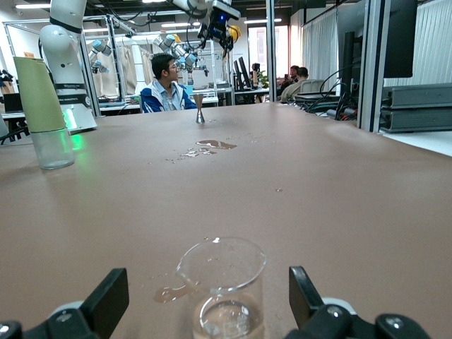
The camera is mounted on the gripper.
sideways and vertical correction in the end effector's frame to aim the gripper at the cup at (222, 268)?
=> 7mm to the right; 36mm down
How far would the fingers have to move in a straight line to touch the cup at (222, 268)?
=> approximately 83mm
